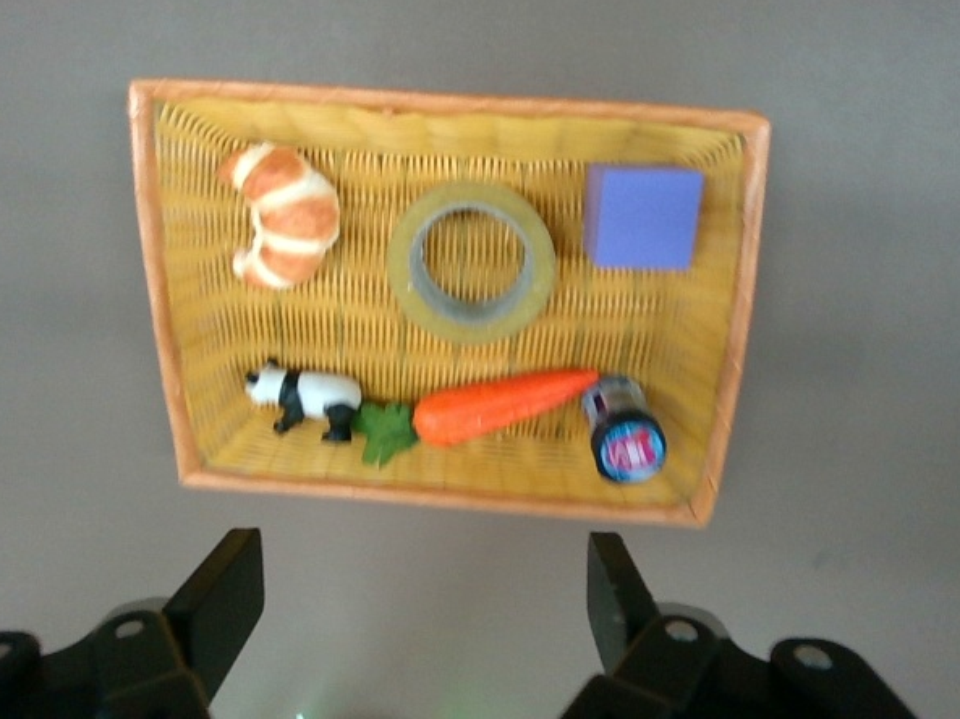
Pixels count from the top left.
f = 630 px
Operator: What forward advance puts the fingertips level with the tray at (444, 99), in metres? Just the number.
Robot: 0.232
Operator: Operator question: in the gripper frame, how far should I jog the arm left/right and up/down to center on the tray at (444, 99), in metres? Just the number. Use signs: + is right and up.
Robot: [-0.002, 0.186]
